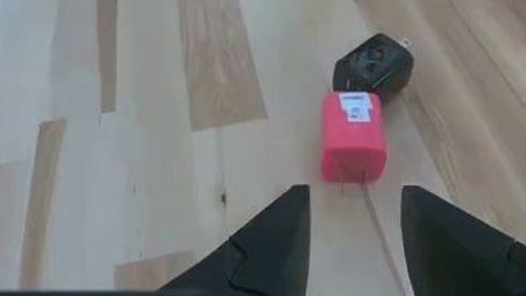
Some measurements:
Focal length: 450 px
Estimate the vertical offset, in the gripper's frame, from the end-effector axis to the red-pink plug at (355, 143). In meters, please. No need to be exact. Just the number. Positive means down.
0.03

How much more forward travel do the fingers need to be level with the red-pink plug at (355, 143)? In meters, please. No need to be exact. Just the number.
0.11

